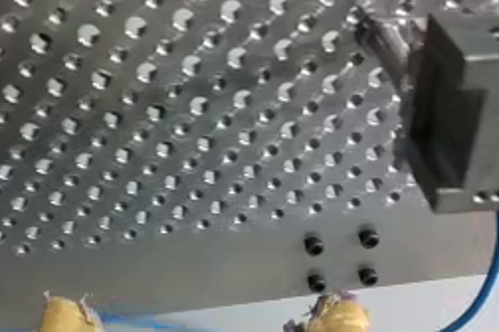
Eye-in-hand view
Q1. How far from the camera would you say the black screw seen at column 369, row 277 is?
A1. 13.5 in

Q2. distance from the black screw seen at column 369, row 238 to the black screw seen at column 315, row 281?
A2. 1.7 in

